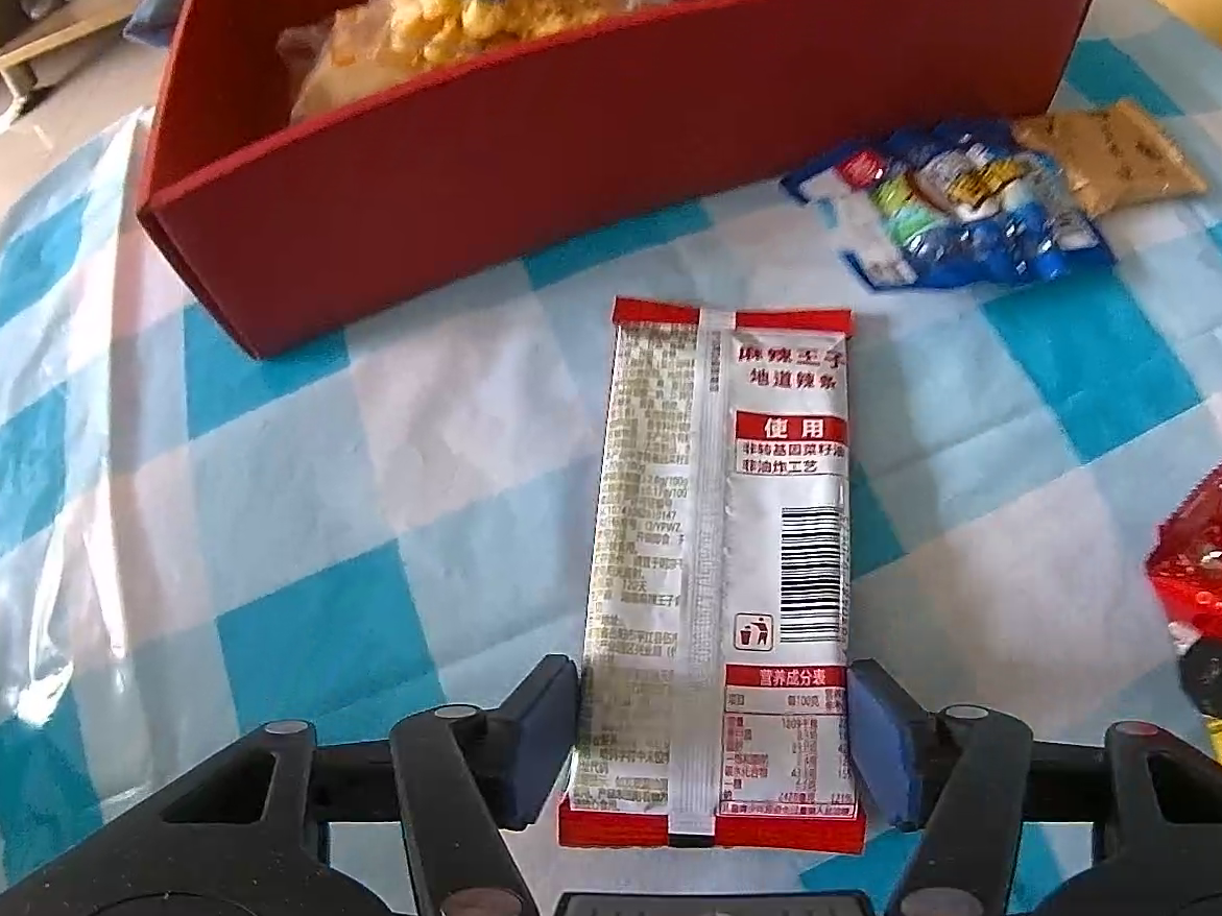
I'm curious how wide the silver-and-red spicy strip packet is. A rough figure will do.
I'd say 2 inches.
Report the depth value at the red box. A rough figure will do.
Somewhere near 7 inches.
